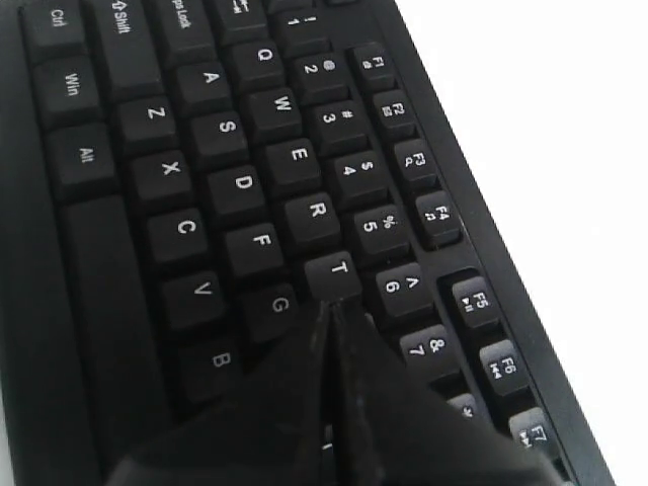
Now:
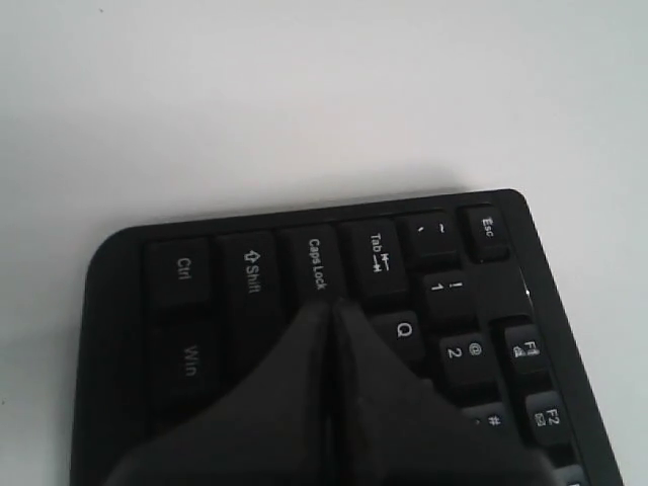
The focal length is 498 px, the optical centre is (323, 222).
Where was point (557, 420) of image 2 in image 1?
[402, 112]
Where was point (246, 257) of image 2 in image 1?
[114, 6]
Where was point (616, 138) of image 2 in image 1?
out of view
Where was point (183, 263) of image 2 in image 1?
[57, 14]
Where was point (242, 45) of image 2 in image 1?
out of view
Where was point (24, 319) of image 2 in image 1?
out of view
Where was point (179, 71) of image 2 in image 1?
out of view
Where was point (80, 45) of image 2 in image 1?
out of view
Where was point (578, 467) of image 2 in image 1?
[421, 143]
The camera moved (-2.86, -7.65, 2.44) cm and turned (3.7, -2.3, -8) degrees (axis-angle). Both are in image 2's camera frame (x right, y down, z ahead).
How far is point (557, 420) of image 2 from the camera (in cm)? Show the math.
Same point in image 1: (402, 112)
Lens distortion: small
Corrected for the turn = (402, 112) rotated by (-3.7, 2.3, 8) degrees = (434, 158)
Disparity in y = 158 − 420 = -262 px
Pixels from centre = 158 − 222 = -64 px
Depth = (focal length × move down − pixels from centre × move ahead) ÷ disparity = (498 × (-7.65) − (-64) × 2.44) ÷ (-262) = (-3809.7 − (-156.16)) ÷ (-262) = -3653.54 ÷ (-262) = 13.9 cm
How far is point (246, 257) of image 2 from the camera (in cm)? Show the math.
Same point in image 1: (114, 6)
Lens distortion: small
Corrected for the turn = (114, 6) rotated by (-3.7, 2.3, 8) degrees = (171, 22)
Disparity in y = 22 − 257 = -235 px
Pixels from centre = 22 − 222 = -200 px
Depth = (focal length × move down − pixels from centre × move ahead) ÷ disparity = (498 × (-7.65) − (-200) × 2.44) ÷ (-235) = (-3809.7 − (-488)) ÷ (-235) = -3321.7 ÷ (-235) = 14.1 cm
